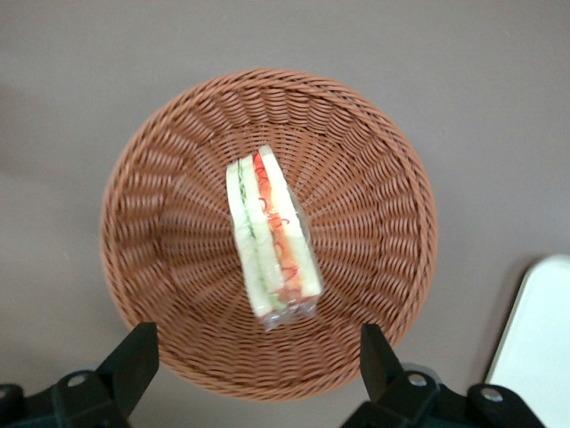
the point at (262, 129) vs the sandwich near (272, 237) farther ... the point at (262, 129)
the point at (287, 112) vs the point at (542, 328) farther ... the point at (542, 328)
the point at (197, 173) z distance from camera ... 0.34 metres
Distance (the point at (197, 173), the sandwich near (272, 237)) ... 0.13 metres
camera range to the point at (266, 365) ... 0.34 metres
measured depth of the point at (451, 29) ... 0.34 metres
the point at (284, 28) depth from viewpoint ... 0.33 metres
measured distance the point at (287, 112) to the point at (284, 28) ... 0.09 metres
